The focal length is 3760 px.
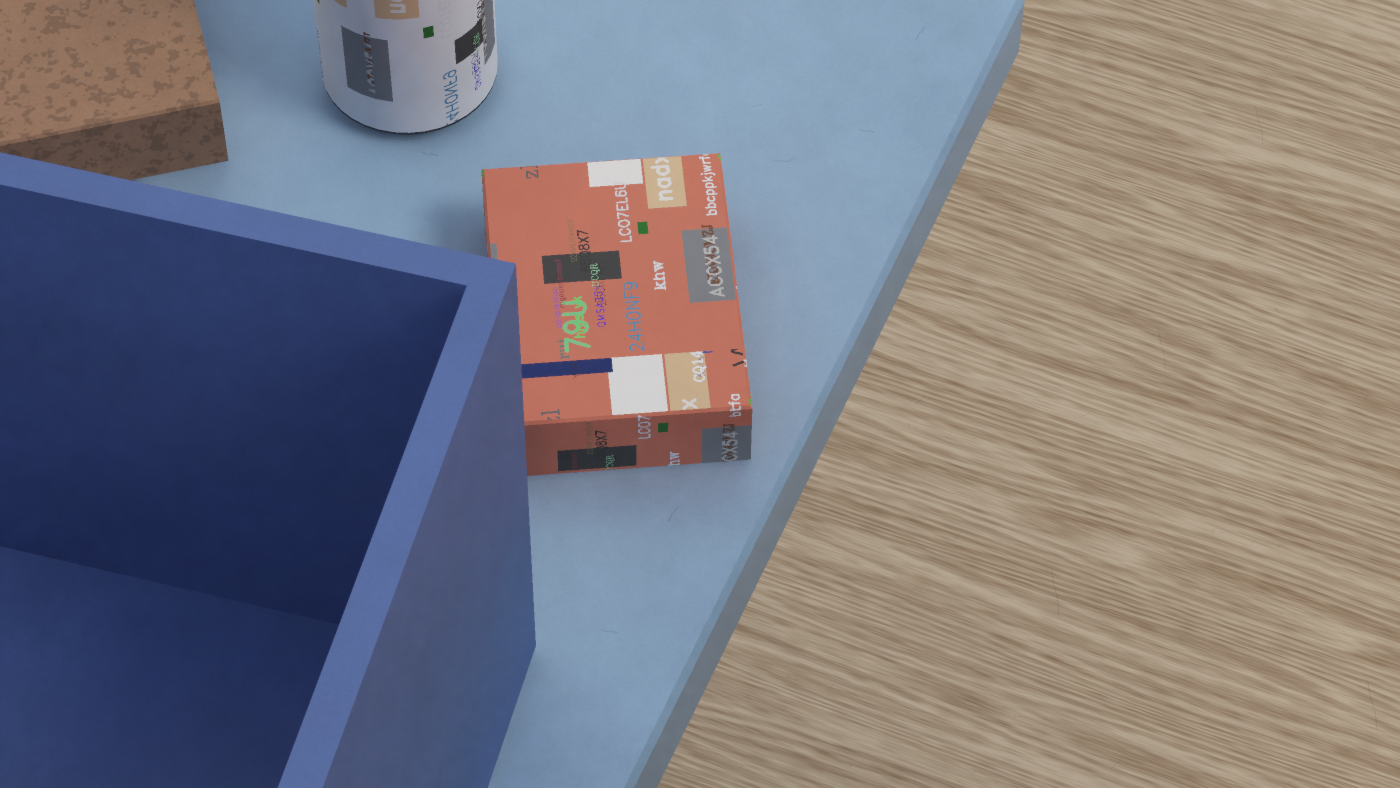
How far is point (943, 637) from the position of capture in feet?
6.278

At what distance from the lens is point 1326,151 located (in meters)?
2.101

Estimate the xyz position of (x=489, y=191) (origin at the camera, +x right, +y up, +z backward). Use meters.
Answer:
(-0.060, 0.058, -1.080)

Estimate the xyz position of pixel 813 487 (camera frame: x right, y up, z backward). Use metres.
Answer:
(0.059, -0.049, -1.967)

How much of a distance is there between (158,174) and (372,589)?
0.318 meters

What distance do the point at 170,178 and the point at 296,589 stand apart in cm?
16.4

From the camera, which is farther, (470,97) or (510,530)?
(470,97)

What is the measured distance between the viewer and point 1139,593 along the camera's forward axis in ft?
6.332

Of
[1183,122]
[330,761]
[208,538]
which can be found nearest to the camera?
[330,761]

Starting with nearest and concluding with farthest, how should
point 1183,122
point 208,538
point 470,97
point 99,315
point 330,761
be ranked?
point 330,761 → point 99,315 → point 208,538 → point 470,97 → point 1183,122

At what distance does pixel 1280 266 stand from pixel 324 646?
112.7 centimetres

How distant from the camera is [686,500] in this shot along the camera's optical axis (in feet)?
3.446

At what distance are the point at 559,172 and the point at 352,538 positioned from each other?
152mm

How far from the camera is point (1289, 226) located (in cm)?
207.0

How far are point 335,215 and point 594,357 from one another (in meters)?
0.108

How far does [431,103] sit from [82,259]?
8.60 inches

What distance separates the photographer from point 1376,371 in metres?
2.013

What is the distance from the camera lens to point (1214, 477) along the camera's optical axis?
1972mm

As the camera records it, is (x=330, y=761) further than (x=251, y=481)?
No

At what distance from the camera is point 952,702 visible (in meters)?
1.891

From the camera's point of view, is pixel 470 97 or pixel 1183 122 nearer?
pixel 470 97

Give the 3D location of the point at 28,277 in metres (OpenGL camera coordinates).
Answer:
(-0.165, 0.029, -0.924)

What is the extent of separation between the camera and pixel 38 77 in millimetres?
1101
